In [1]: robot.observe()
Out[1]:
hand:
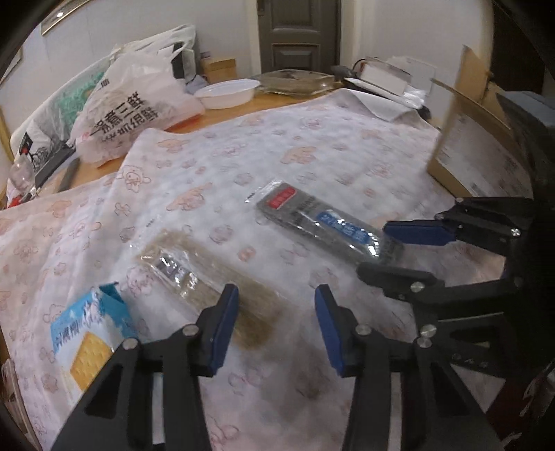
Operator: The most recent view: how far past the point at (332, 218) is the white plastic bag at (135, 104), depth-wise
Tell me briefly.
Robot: The white plastic bag at (135, 104) sits 49 mm further back.
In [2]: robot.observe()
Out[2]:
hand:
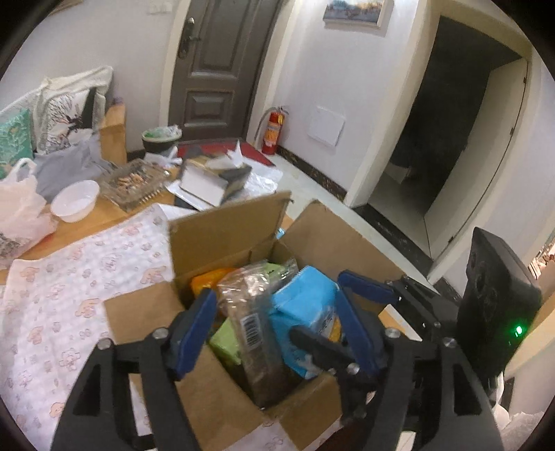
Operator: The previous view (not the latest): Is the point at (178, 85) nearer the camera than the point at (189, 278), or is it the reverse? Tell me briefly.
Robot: Pretty sure it's the point at (189, 278).
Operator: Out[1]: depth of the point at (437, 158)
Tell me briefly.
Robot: The point at (437, 158) sits about 192 mm away.
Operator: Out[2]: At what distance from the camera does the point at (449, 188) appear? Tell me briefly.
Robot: About 1578 mm from the camera.
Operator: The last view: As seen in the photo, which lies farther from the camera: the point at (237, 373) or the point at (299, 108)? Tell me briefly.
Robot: It's the point at (299, 108).
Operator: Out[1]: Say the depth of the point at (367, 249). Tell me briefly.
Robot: About 145 mm from the camera.
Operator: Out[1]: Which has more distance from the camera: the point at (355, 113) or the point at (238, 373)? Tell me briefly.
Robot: It would be the point at (355, 113).
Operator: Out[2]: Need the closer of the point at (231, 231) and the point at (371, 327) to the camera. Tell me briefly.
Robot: The point at (371, 327), by the look of it.
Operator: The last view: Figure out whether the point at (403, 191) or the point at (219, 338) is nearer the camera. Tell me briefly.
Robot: The point at (219, 338) sits closer.
